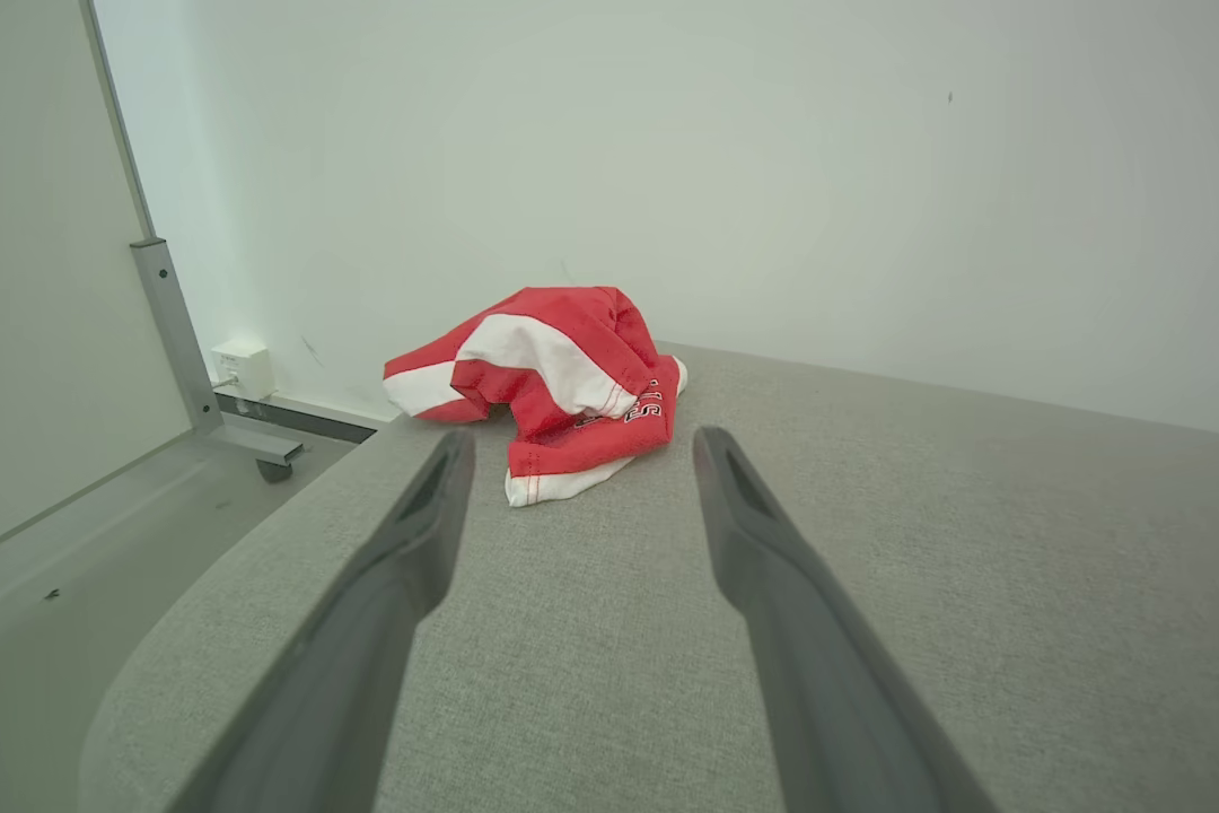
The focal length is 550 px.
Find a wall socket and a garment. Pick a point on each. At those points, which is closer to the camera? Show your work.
Wall socket: at (240, 367), depth ≈ 92.4 cm
Garment: at (554, 378), depth ≈ 33.5 cm
Comparison: 33.5 < 92.4
Closer to the camera: garment
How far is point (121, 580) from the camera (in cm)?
72.0
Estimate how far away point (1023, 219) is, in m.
0.545
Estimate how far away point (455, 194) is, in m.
0.726
